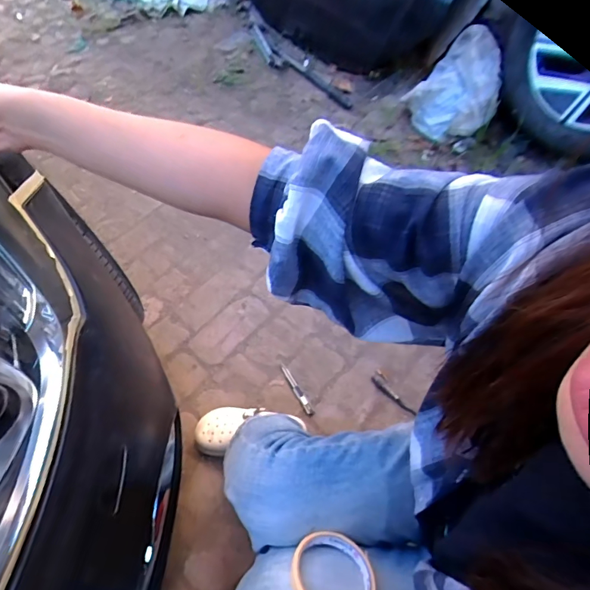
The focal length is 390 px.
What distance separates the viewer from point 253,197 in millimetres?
355

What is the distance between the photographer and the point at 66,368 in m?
0.392

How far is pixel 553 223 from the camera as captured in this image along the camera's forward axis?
23.2 cm

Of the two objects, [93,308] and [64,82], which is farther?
[64,82]

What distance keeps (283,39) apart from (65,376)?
6.408 ft

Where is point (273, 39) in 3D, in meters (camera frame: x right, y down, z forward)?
(-0.099, -1.198, 1.836)

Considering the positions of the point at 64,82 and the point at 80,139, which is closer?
the point at 80,139

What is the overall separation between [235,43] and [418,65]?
862 mm

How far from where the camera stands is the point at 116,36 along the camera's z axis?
195.2 centimetres

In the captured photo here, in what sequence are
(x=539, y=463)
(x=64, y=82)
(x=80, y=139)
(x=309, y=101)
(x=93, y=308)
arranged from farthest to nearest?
1. (x=64, y=82)
2. (x=309, y=101)
3. (x=93, y=308)
4. (x=80, y=139)
5. (x=539, y=463)

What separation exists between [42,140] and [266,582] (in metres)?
0.474

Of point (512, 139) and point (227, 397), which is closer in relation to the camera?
point (227, 397)

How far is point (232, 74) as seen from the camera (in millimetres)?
1722

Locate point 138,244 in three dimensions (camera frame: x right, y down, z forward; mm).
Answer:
(-482, -157, 1205)

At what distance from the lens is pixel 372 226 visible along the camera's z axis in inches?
11.87

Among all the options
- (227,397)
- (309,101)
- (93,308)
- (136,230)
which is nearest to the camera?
(93,308)

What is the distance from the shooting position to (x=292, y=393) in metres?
0.974

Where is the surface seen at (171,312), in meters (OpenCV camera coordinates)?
(-0.350, 0.050, 1.107)

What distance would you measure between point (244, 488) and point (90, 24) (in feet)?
8.010

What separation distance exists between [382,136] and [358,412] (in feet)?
3.389

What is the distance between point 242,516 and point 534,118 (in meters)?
1.342

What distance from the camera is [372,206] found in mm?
299

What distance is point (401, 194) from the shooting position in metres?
0.293
